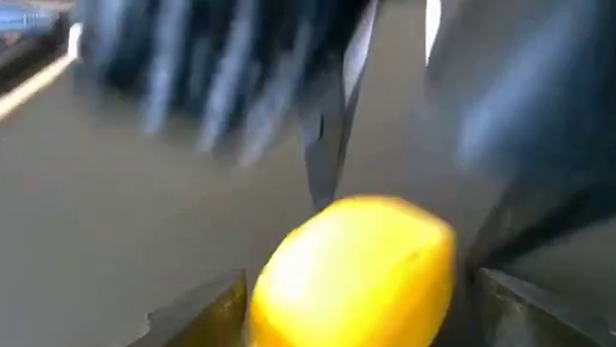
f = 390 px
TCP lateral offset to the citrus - left by 5 millimeters
